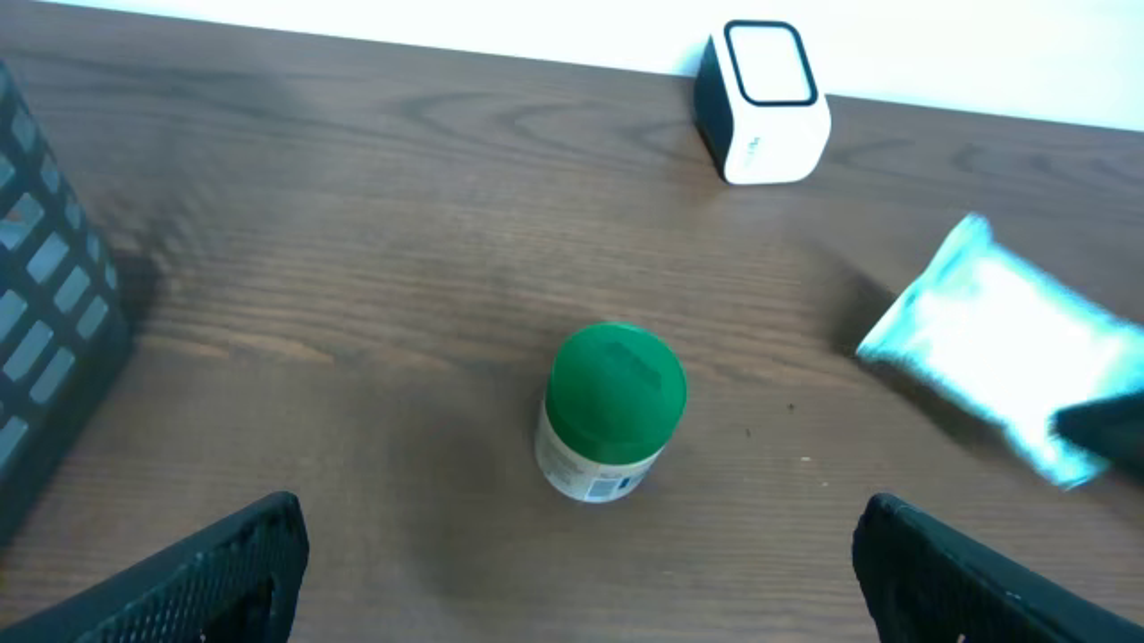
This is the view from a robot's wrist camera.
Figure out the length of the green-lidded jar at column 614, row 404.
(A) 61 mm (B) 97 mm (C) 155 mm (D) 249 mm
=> (B)
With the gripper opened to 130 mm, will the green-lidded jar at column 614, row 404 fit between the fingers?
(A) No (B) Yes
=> (B)
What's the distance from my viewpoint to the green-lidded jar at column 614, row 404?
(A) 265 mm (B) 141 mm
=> (A)
